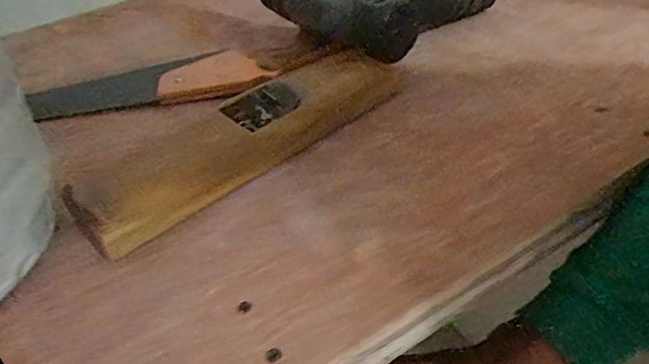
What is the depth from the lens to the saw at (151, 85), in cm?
45.3
